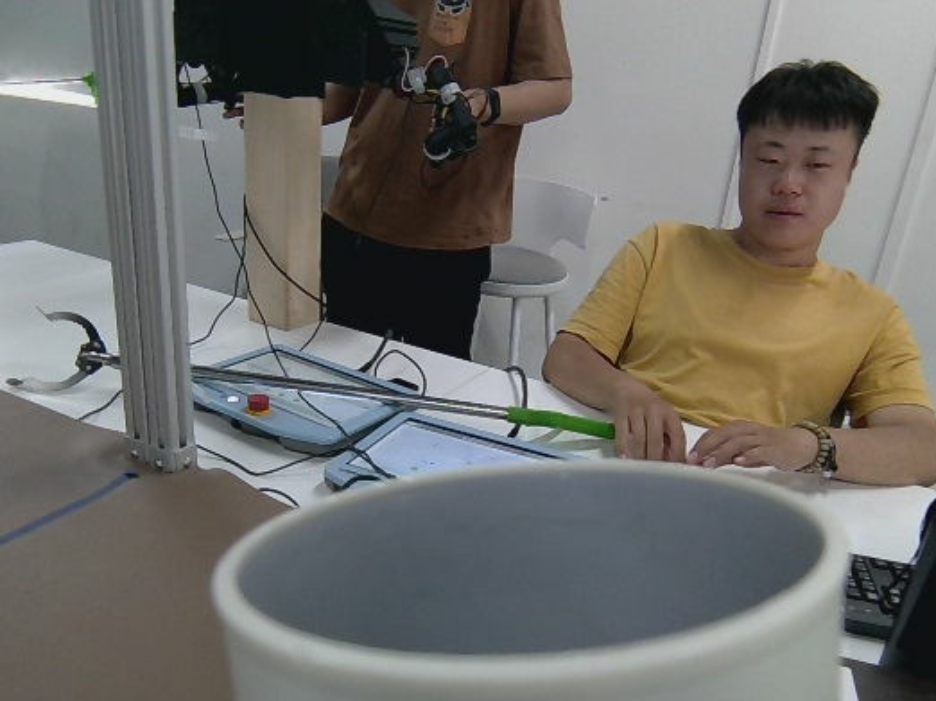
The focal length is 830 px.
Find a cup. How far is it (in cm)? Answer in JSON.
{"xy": [558, 662], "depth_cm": 8.3}
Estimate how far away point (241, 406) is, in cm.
111.4
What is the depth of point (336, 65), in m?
1.267
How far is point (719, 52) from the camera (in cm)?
220.1
